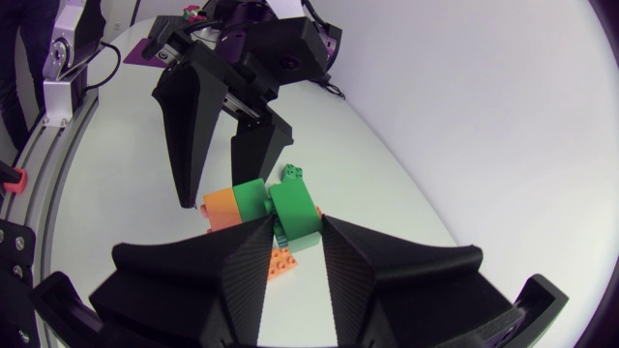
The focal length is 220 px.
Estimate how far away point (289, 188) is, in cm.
12.9
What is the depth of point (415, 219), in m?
0.504
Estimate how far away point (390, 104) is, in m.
0.787
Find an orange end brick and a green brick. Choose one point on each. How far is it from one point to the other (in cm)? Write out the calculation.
Orange end brick: at (220, 202), depth ≈ 13.6 cm
Green brick: at (295, 208), depth ≈ 12.3 cm
Offset in the image plane ≈ 5.0 cm
Depth offset = 13.6 - 12.3 = 1.3 cm
Distance = sqrt(offset in the image plane^2 + depth offset^2) = sqrt(5.0^2 + 1.3^2) = 5.2 cm
